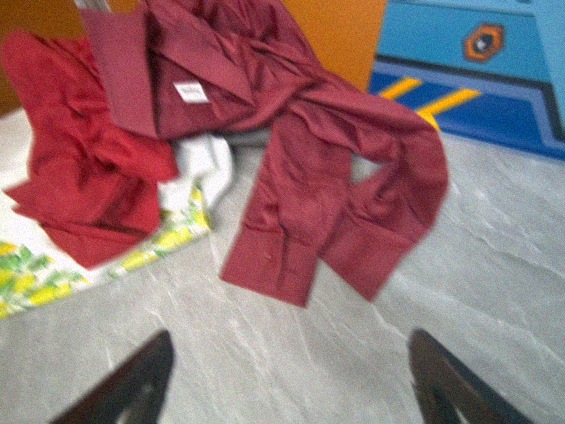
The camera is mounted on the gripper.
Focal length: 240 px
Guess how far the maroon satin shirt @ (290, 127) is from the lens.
306mm.
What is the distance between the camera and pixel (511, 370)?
203mm.
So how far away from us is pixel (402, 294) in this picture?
243mm.
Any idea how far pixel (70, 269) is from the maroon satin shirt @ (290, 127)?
298mm.
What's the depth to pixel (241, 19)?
377mm.
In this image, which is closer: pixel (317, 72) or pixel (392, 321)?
Pixel (392, 321).
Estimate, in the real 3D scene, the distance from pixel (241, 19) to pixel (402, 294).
433mm.
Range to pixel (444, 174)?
275mm.
